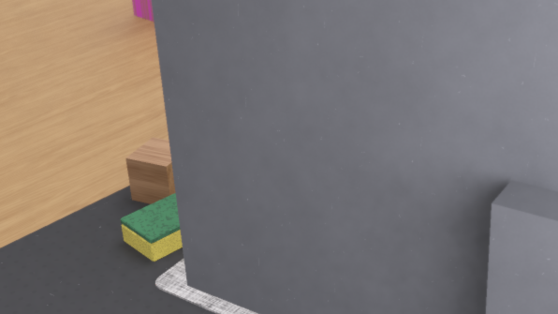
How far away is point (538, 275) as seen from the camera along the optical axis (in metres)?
0.434

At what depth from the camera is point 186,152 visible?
0.581 metres

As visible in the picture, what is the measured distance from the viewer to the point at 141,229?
900 mm

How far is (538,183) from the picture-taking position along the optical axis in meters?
0.443

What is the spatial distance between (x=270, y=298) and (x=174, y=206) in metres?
0.356

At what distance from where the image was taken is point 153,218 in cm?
91.5

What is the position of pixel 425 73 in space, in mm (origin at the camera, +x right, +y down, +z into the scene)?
(73, -42, 453)

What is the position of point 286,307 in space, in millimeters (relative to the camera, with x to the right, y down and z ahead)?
(5, 98, 590)

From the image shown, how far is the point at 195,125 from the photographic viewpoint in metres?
0.566

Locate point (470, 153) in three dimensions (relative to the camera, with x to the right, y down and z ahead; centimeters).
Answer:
(9.7, -0.2, 45.8)

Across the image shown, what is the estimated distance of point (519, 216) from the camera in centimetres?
42.6

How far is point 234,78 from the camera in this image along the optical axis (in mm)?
529

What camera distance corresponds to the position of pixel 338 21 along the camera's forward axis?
46.9 cm
